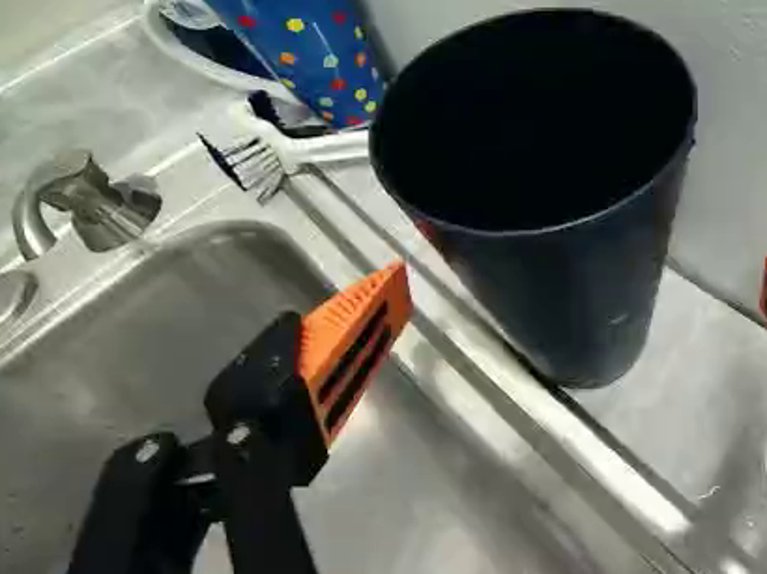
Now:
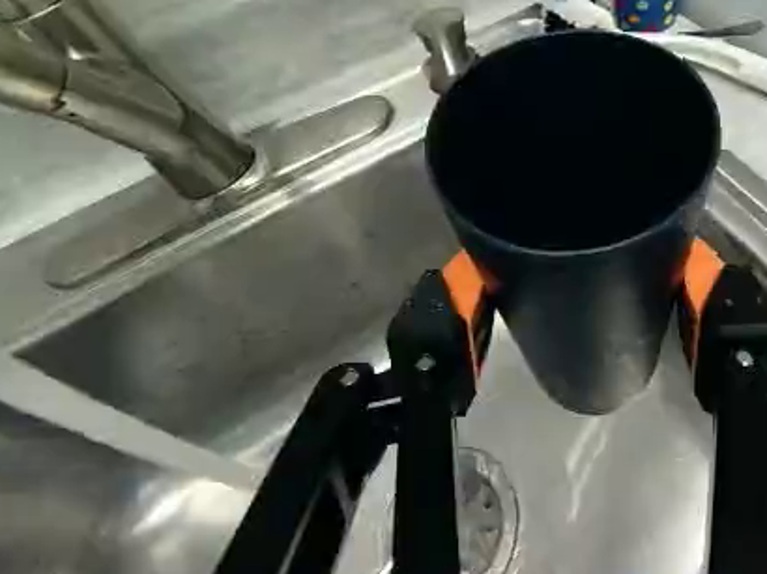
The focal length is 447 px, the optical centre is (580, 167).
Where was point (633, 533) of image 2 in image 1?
out of view
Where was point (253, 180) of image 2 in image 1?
out of view
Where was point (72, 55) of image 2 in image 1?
out of view
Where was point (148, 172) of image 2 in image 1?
out of view
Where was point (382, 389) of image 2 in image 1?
on the gripper
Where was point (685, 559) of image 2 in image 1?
out of view
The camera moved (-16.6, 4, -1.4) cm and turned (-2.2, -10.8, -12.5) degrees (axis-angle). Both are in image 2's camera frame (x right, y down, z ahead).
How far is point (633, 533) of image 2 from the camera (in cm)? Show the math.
Same point in image 1: out of view, so can't triangulate
Depth ≈ 35.4 cm
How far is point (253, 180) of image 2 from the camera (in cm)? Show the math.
Same point in image 1: out of view, so can't triangulate
Depth ≈ 33.5 cm
